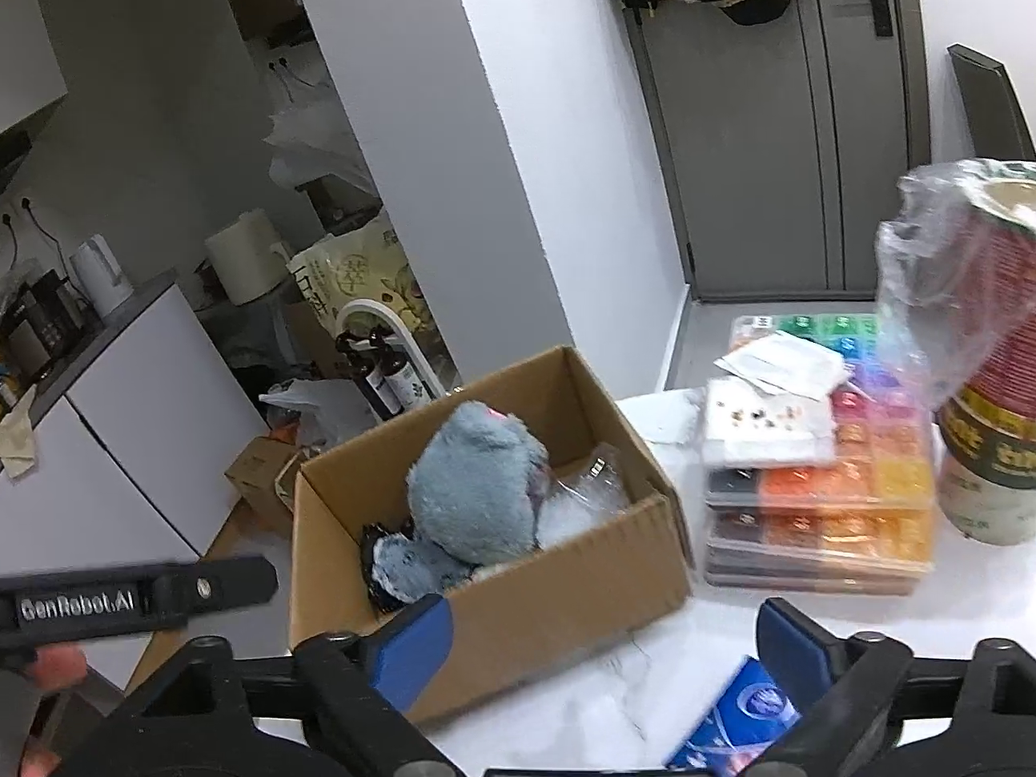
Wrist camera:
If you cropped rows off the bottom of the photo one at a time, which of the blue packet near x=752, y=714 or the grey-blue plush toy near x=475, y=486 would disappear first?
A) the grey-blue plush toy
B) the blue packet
B) the blue packet

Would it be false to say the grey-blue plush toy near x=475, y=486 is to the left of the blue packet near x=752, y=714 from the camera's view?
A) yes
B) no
B) no

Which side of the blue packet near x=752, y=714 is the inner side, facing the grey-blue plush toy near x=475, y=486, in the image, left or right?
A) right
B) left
B) left

